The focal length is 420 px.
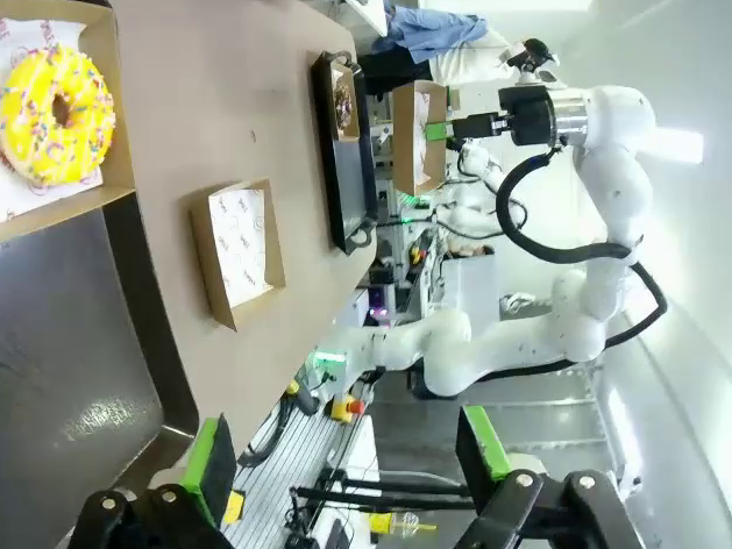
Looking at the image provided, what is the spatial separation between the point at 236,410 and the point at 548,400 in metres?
4.544

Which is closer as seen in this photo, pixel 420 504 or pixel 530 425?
pixel 420 504

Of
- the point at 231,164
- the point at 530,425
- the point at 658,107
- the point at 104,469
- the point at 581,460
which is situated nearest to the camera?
the point at 104,469

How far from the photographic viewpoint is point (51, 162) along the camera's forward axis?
0.196 metres

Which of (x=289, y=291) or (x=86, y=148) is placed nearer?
(x=86, y=148)

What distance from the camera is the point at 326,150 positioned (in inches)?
29.55

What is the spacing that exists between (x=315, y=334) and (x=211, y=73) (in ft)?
1.503

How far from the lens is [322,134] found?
29.21 inches

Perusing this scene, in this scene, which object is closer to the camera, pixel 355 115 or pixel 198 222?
pixel 198 222

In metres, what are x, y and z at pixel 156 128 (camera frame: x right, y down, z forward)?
(-0.194, -0.137, 0.344)

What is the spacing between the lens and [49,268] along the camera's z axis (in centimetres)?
23.2

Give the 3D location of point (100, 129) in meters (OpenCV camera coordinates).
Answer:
(-0.175, -0.097, 0.230)

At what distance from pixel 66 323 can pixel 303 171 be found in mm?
502

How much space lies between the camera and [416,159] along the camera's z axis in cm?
51.8

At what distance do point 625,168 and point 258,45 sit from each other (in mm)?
553

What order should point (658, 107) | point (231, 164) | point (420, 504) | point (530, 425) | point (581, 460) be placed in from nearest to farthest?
point (231, 164)
point (420, 504)
point (658, 107)
point (581, 460)
point (530, 425)

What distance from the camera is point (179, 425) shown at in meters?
0.346

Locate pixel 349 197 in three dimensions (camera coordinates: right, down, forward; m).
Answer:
(-0.034, -0.162, 0.875)

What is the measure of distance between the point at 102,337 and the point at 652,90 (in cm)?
375.1

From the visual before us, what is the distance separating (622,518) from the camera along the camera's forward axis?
7.3 cm

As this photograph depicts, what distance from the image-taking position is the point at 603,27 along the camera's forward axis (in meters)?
3.270

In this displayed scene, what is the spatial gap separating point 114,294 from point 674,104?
11.257 feet

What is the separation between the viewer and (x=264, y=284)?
53.0cm
